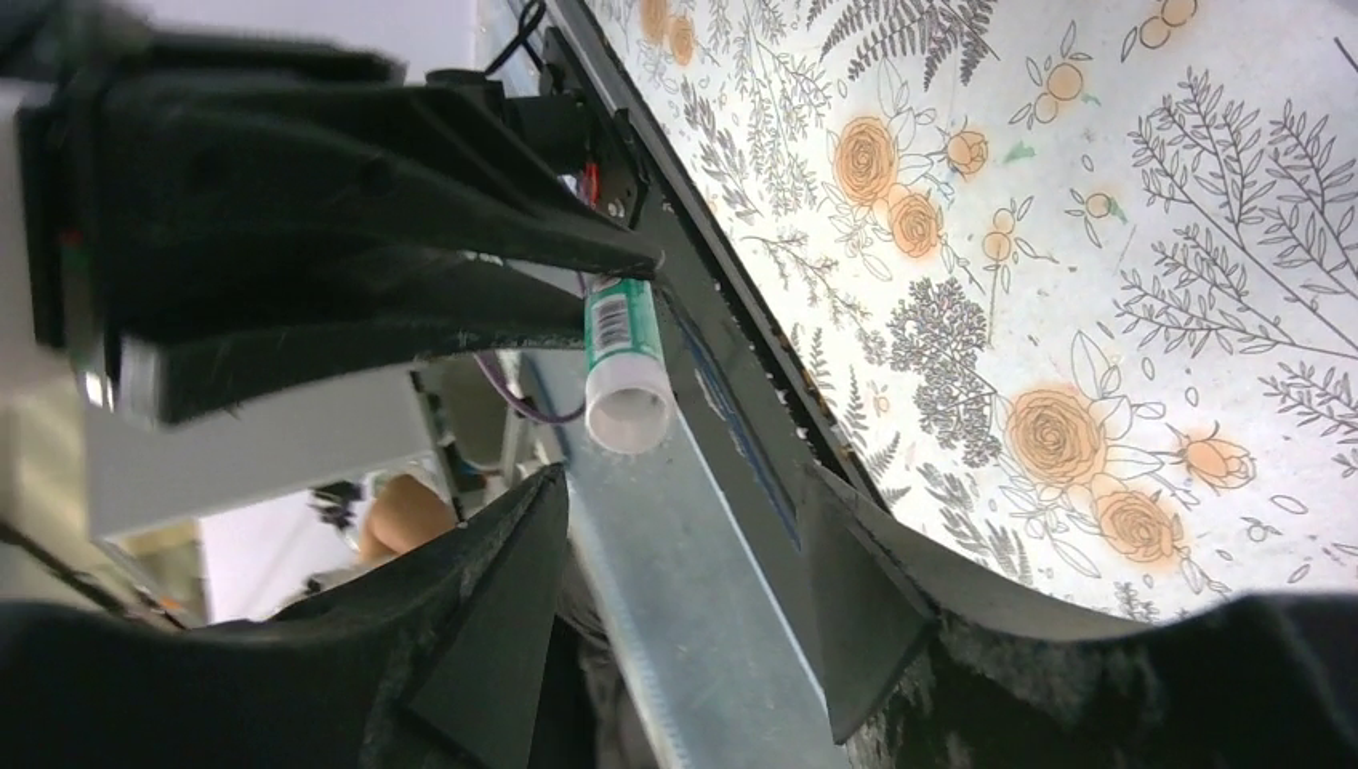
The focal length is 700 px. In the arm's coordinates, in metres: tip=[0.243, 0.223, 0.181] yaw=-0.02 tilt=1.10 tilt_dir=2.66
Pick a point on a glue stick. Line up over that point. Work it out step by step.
Glue stick: pixel (630, 396)
Spot straight below the gripper: (1148, 325)
Offset right in the image: about -0.012 m
Offset up in the image: about 0.016 m, after correcting for the viewing angle (in raw pixels, the point is below the landing spot)
Image right, in the arm's axes = (cos(yaw), sin(yaw)) = (cos(-0.02), sin(-0.02)) = (1.000, -0.020)
Image up, in the arm's axes = (-sin(yaw), cos(yaw)) = (0.020, 1.000)
Move = offset right * image right + offset up * image up = -0.012 * (1.000, -0.020) + 0.016 * (0.020, 1.000) = (-0.012, 0.016) m
Goal = tip + move = (0.243, 0.223) + (-0.012, 0.016) = (0.231, 0.239) m
Distance to move = sqrt((-0.012)^2 + 0.016^2) = 0.02000 m
Already lined up (within 0.02 m)? 0.02000 >= 0.02, so no
